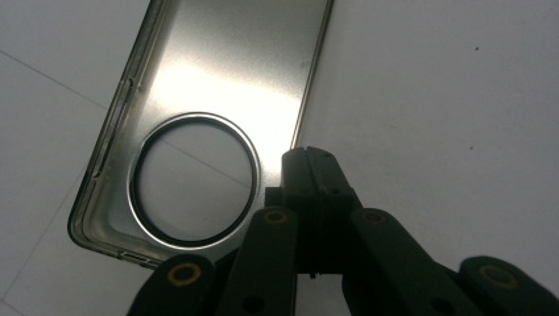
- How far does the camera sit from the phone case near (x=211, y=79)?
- roughly 12.9 centimeters
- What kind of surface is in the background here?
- It's a plain white surface with a few thin lines and small dark specks on it.
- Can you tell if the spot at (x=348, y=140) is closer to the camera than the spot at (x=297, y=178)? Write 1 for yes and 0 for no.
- 0
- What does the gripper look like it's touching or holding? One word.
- Case
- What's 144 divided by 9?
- 144 divided by 9 is 16.
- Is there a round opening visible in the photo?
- Yes, there is.
